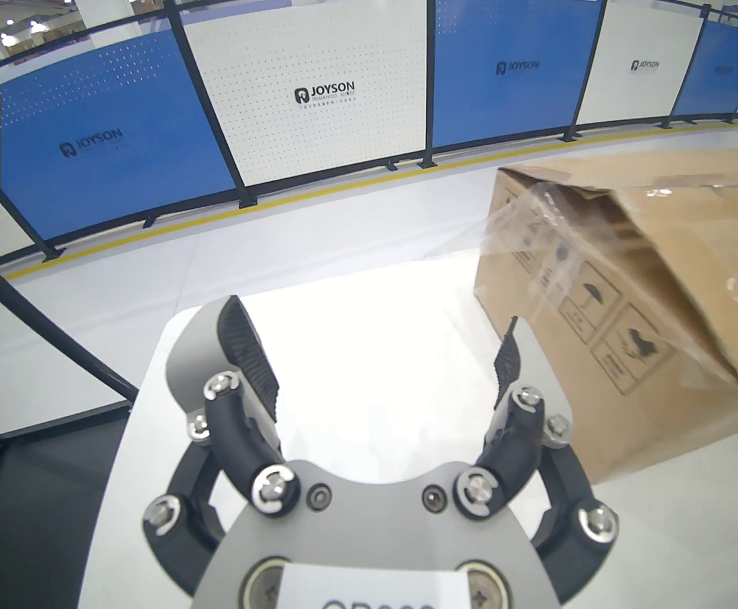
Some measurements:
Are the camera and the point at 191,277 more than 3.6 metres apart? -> no
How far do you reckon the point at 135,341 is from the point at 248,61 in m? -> 1.665 metres
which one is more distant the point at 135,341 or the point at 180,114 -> the point at 180,114
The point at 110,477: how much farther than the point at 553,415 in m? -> 0.163 metres
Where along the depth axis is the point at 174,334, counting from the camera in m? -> 0.366 metres
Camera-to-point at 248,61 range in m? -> 1.535 metres
